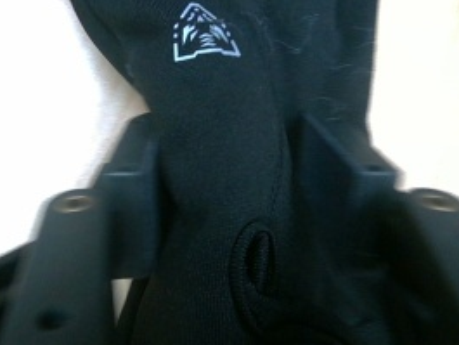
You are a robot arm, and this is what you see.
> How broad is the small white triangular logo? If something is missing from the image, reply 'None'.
14 millimetres.
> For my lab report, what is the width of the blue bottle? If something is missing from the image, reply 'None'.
None
